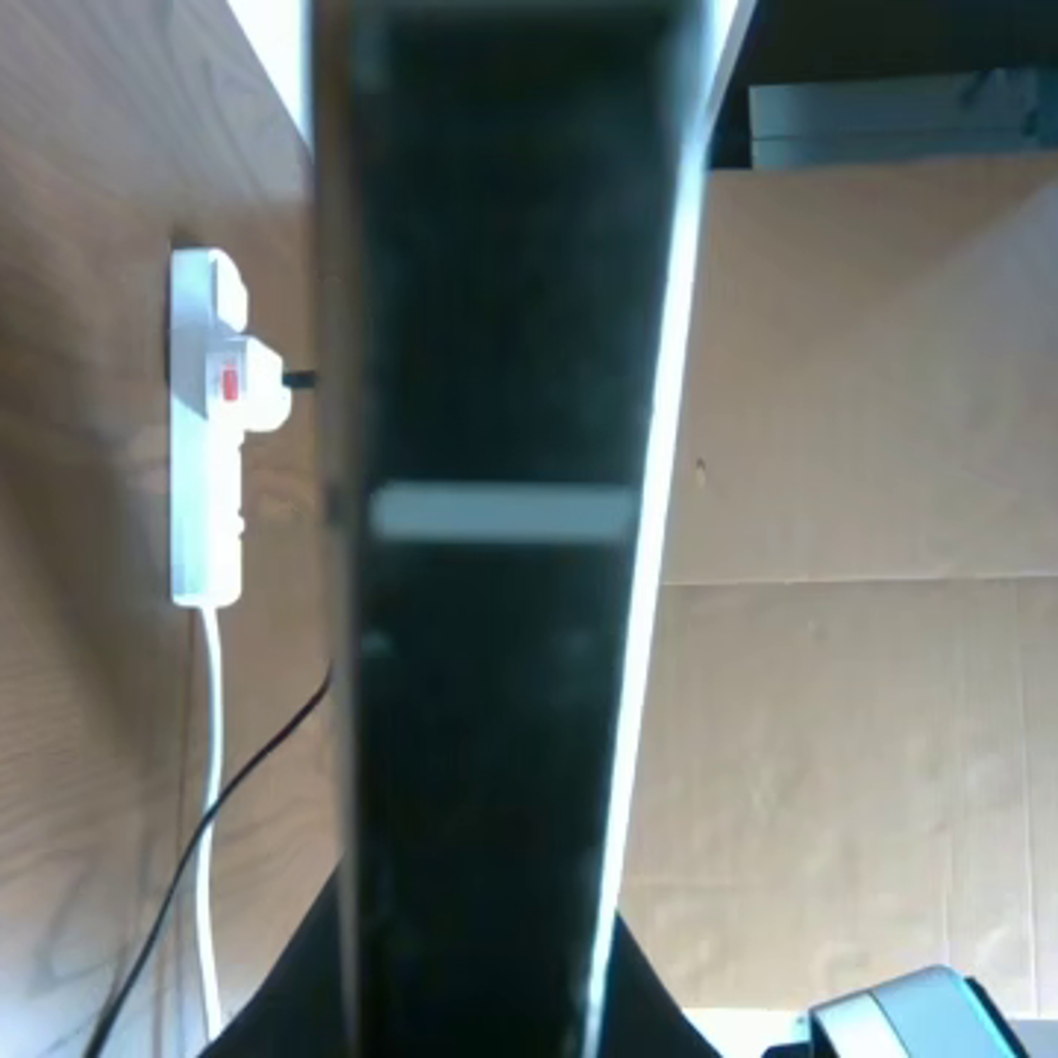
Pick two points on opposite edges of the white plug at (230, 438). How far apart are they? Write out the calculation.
Real size ≈ 20.3 cm
Endpoints: (230, 260), (230, 603)
Size in pixels = 603 − 260 = 343 px
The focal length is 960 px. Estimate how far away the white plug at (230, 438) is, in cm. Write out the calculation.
Depth = focal length × real size / size in pixels = 960 × 20.3 / 343 = 56.8 cm
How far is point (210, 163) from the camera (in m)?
0.613
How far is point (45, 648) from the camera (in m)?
0.405
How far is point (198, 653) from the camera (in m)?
0.589
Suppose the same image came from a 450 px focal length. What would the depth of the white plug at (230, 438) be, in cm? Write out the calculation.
Depth = focal length × real size / size in pixels = 450 × 20.3 / 343 = 26.6 cm
